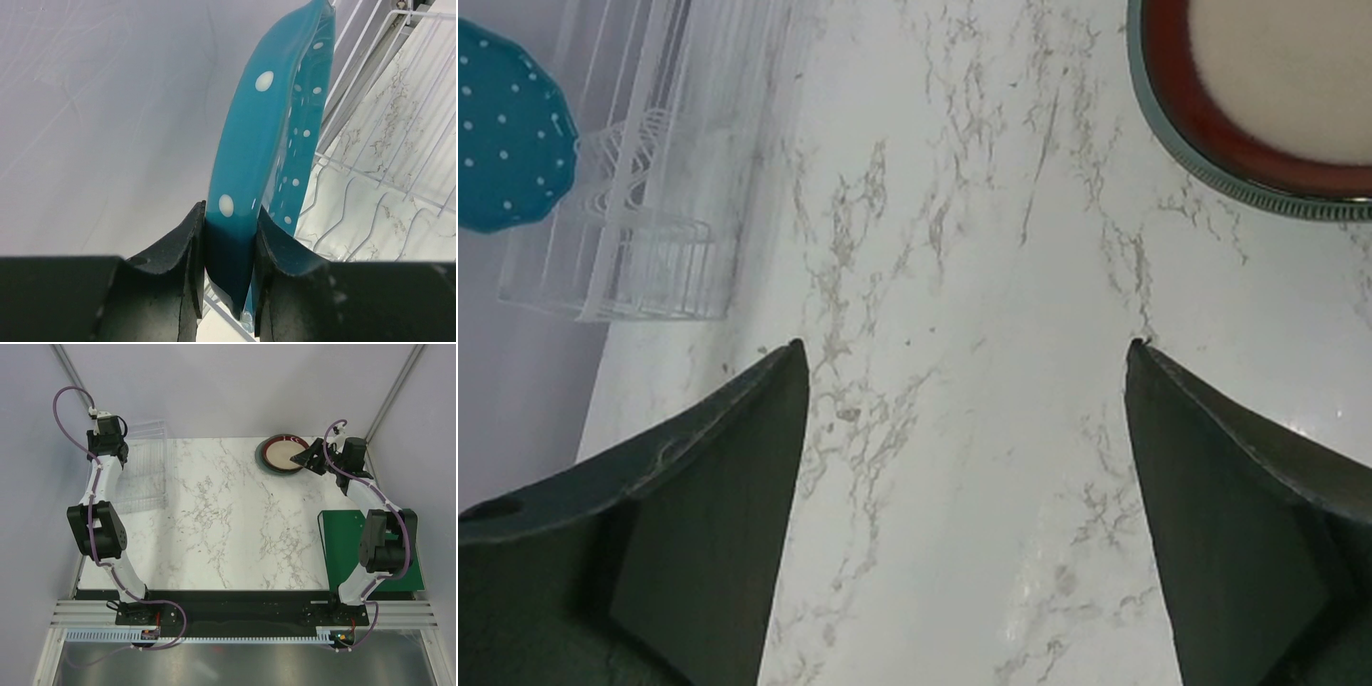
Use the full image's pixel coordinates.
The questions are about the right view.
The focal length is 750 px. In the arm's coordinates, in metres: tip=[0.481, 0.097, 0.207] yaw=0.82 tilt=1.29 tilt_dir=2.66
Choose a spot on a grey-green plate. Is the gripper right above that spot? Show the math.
Grey-green plate: pixel (1283, 197)
Spot straight below the gripper: (1314, 428)
Offset right in the image ≈ 0.017 m, ignoring height (the point only appears left of the landing spot because of the viewpoint)
Offset up in the image ≈ 0.074 m
Image right, in the arm's axes = (cos(yaw), sin(yaw)) = (cos(0.82), sin(0.82)) = (0.682, 0.731)
Image up, in the arm's axes = (-sin(yaw), cos(yaw)) = (-0.731, 0.682)
Move = offset right × image right + offset up × image up = 0.017 × (0.682, 0.731) + 0.074 × (-0.731, 0.682) = (-0.042, 0.063) m
Target = tip + move = (0.481, 0.097) + (-0.042, 0.063) = (0.439, 0.160) m
Length of the move = √((-0.042)² + 0.063²) = 0.076 m
Lined up (within 0.02 m)? 0.076 ≥ 0.02, so no
